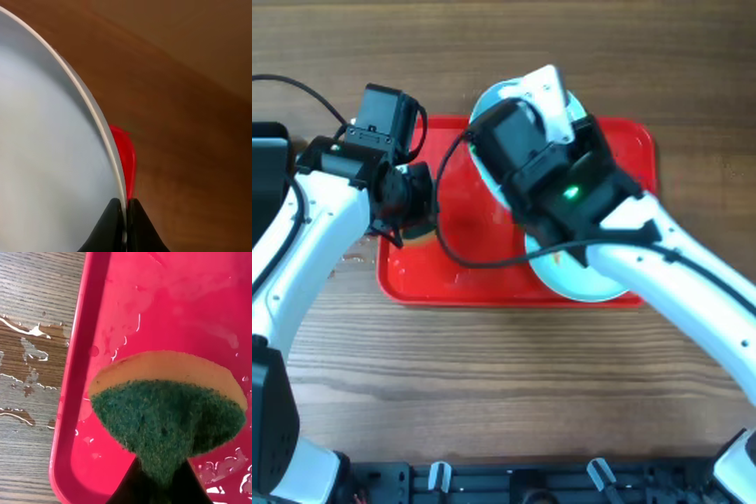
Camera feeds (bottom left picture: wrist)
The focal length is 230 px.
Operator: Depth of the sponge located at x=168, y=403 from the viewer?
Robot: 73 millimetres from the camera.
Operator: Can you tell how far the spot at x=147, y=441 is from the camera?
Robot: Maybe 74 millimetres.
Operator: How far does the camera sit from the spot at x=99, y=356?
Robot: Approximately 186 millimetres.
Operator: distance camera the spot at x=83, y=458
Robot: It's roughly 204 millimetres from the lens.
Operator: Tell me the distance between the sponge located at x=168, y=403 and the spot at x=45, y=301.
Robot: Best guess: 144 millimetres.
